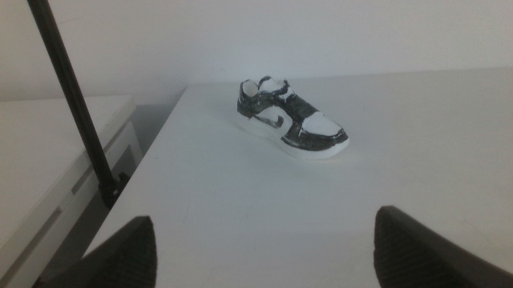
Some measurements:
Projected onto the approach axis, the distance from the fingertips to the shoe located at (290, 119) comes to 0.305 m.
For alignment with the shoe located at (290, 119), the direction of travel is right.
